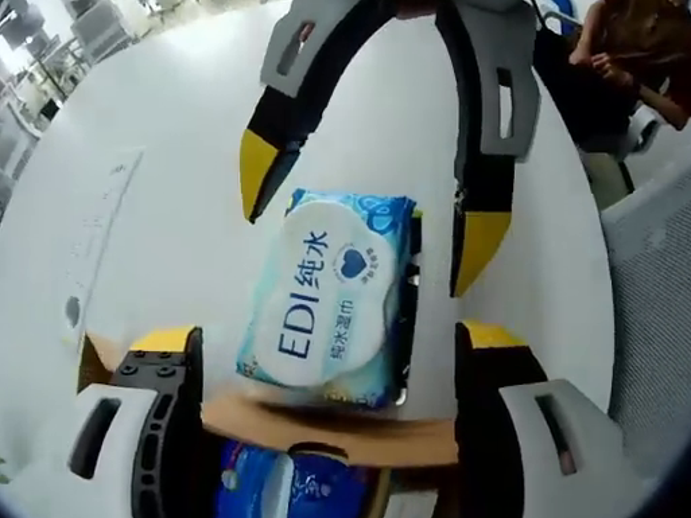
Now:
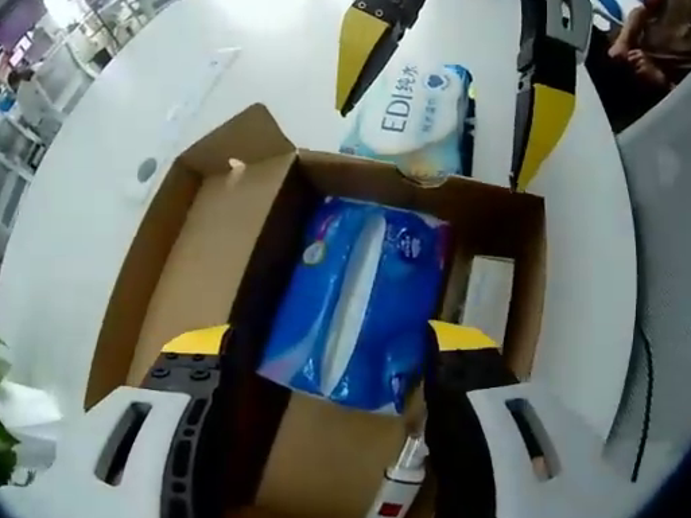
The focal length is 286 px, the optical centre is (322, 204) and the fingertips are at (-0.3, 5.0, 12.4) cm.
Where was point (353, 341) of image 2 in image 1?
out of view
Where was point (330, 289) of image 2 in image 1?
[250, 516]
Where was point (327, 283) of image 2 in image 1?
[246, 512]
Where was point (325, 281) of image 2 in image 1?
[243, 511]
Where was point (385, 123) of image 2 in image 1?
[284, 342]
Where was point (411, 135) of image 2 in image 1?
[317, 363]
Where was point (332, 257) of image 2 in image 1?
[245, 490]
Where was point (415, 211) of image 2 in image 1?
[327, 448]
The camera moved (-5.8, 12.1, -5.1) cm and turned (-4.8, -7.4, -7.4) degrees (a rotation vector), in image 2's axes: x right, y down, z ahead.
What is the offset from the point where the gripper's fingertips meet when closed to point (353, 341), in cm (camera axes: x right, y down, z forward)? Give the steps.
Match in image 1: out of view, so can't triangulate
Depth by eye ≈ 14.5 cm
Right of the camera ≈ 1.7 cm
Down from the camera ≈ 7.6 cm
From the fingertips = (right, down, depth) − fingertips = (1.7, 7.6, 14.5) − (-0.3, 5.0, 12.4) = (2.0, 2.6, 2.1) cm
If I closed now, would that point be between the fingertips? no
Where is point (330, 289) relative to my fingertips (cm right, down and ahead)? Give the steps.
Match in image 1: (250, 516)
Lens distortion: too large to triangulate
Depth by eye ≈ 15.9 cm
Right of the camera ≈ 0.5 cm
Down from the camera ≈ 4.9 cm
From the fingertips = (right, down, depth) − fingertips = (0.5, 4.9, 15.9) − (-0.3, 5.0, 12.4) = (0.8, -0.1, 3.5) cm
If I closed now, would that point be between the fingertips? no
